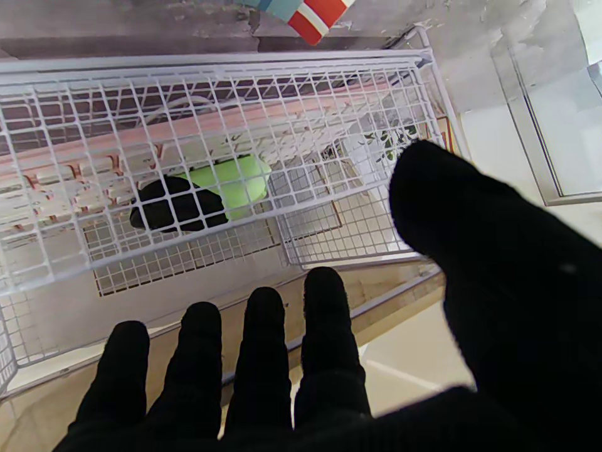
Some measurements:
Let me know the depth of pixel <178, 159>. 197 mm
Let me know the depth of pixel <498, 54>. 412 mm
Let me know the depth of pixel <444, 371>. 527 mm
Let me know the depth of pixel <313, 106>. 228 mm
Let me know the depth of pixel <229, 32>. 189 mm
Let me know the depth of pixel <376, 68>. 237 mm
